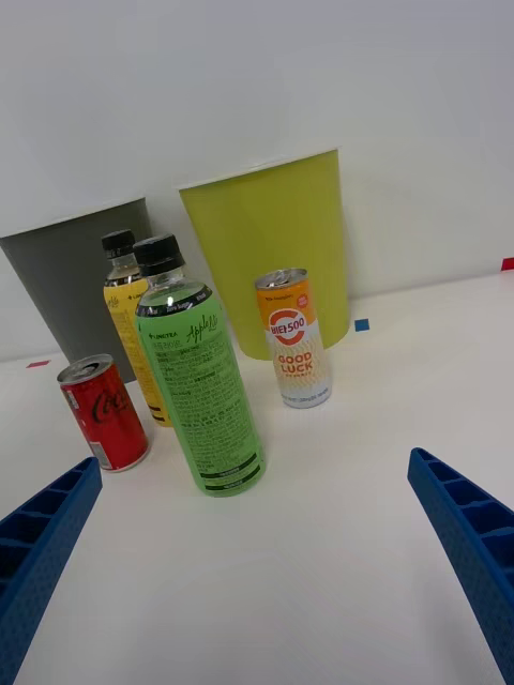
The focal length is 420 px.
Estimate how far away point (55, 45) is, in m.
0.540
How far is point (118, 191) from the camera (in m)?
0.626
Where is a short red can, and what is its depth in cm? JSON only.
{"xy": [96, 396], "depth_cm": 37.3}
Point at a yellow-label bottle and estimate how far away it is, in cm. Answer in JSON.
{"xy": [122, 291], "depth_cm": 39.4}
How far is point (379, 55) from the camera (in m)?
0.516
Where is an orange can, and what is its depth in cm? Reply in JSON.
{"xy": [286, 305], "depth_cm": 38.0}
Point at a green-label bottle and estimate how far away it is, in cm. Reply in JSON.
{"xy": [186, 338], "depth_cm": 28.1}
